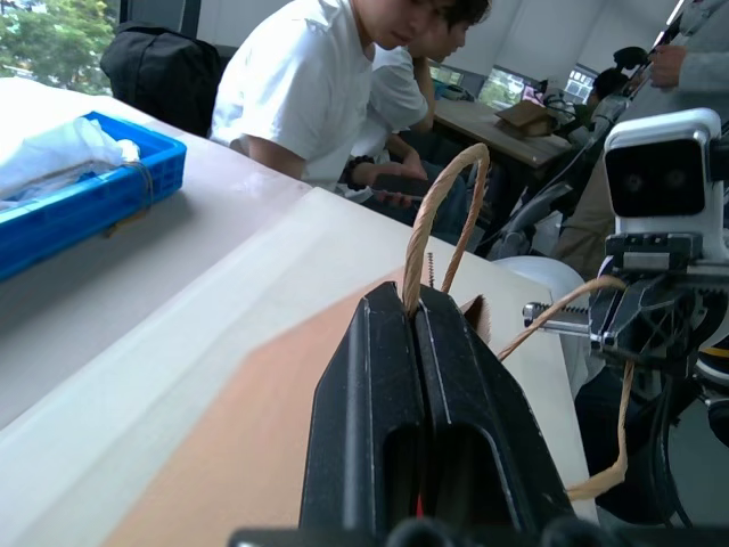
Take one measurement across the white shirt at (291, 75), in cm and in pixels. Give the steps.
True size ≈ 26.2 cm
Endpoints: (237, 53), (365, 107)
Size in pixels = √((365 - 237)² + (107 - 53)²) = 139 px
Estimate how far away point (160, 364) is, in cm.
32.7
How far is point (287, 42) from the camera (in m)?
0.763
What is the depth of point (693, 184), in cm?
19.2
